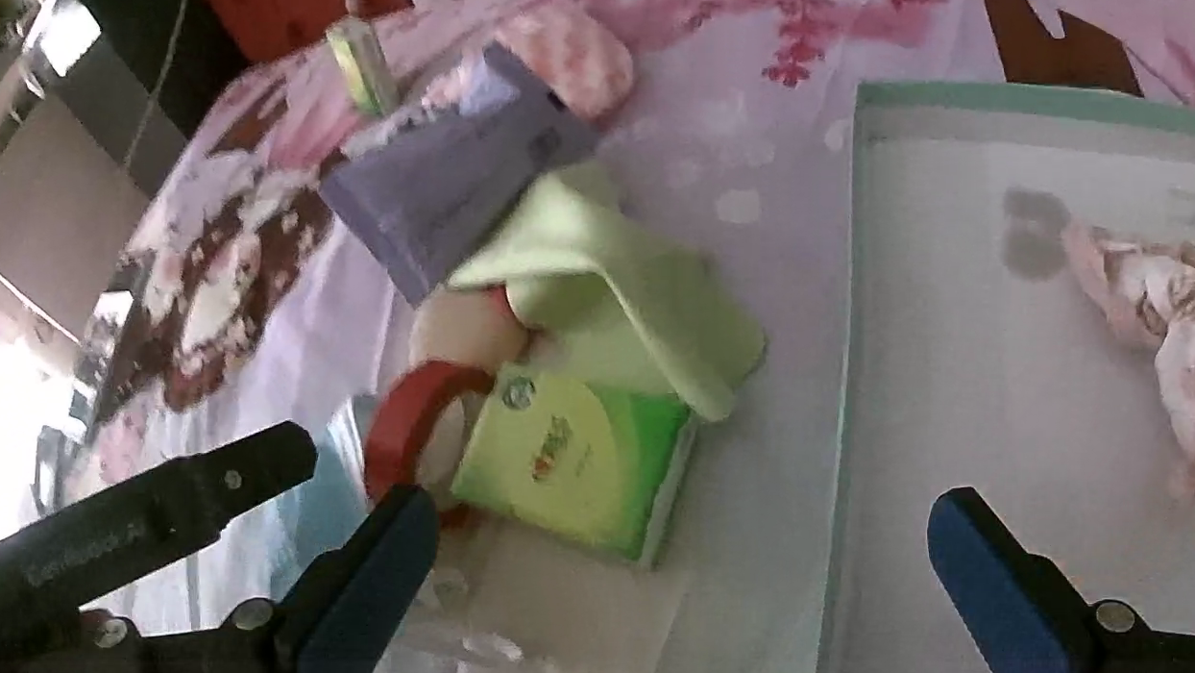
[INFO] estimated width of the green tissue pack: 6.2 centimetres
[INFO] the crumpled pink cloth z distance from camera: 12.4 centimetres
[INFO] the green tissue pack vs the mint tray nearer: the green tissue pack
